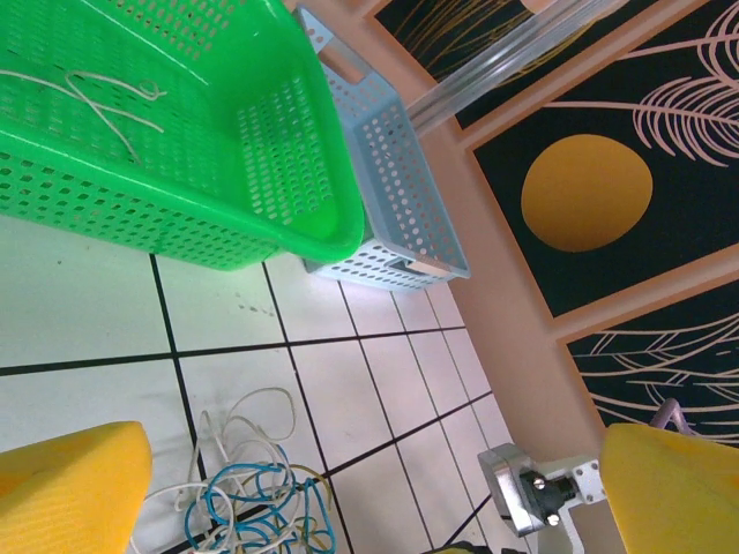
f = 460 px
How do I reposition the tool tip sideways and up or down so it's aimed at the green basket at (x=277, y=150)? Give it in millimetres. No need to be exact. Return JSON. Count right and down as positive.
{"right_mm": -77, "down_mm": -1}

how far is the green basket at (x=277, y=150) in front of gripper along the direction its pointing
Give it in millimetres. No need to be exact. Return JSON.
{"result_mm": 313}

